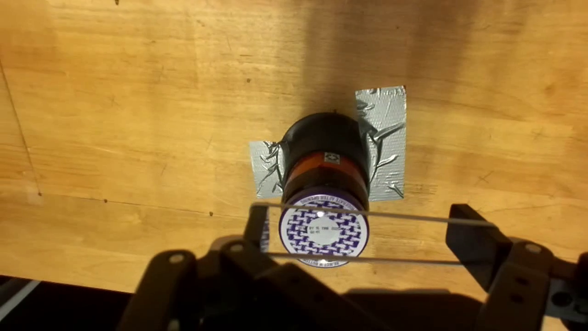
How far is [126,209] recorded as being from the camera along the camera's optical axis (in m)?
0.422

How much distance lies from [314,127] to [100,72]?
23.3 cm

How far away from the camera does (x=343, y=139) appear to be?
315mm

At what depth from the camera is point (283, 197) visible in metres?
0.270

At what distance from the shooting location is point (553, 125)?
329 millimetres

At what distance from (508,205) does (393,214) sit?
4.81 inches

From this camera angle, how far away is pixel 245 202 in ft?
1.312

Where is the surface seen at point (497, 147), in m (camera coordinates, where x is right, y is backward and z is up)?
(0.206, -0.344, 0.020)

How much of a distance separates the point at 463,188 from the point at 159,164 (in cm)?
34.2

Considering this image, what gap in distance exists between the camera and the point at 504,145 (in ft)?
1.122

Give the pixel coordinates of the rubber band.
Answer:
(408, 216)

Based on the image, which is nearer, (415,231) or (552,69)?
(552,69)

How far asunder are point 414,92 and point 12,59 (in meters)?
0.419

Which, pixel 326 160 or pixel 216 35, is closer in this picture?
pixel 326 160

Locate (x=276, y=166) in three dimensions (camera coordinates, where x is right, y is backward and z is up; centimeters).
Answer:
(-2.1, -37.5, 0.1)

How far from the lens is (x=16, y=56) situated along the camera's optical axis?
356 millimetres

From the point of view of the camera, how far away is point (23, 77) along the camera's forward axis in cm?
36.4

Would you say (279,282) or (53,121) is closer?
(279,282)
